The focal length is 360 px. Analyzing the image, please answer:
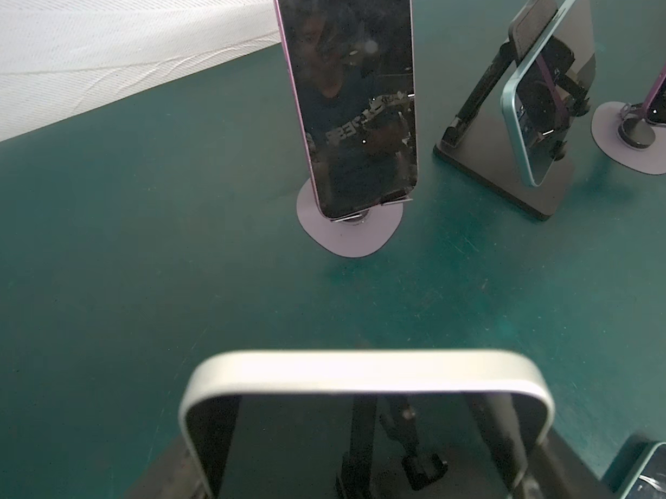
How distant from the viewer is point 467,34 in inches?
15.47

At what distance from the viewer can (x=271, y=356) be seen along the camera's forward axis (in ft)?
0.22

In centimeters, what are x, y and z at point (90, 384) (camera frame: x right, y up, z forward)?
(-15.1, -7.8, 24.9)

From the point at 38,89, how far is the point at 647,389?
0.52m

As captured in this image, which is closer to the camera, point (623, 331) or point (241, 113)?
point (623, 331)

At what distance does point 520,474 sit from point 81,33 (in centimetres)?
39.1

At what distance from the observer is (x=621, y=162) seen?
321mm

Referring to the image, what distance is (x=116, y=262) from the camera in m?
0.28

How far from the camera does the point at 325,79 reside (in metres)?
0.19

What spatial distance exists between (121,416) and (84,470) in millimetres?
29

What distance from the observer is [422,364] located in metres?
0.07

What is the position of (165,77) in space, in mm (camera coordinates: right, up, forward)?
(-165, 161, 364)

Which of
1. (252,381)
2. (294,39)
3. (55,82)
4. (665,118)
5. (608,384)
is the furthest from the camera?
(55,82)

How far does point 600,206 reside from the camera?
303 mm

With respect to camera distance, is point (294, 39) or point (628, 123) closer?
point (294, 39)

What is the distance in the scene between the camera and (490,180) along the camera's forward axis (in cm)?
30.4

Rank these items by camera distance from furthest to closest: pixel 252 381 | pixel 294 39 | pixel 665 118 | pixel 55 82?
pixel 55 82 > pixel 665 118 > pixel 294 39 > pixel 252 381

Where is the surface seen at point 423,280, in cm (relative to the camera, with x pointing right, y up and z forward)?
(7.0, -2.1, 27.5)

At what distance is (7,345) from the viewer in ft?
0.85

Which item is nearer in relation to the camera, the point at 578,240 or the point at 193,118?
the point at 578,240

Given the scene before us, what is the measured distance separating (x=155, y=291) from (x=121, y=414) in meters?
0.07

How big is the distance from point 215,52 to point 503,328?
0.36 meters

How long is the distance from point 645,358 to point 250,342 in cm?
28.0
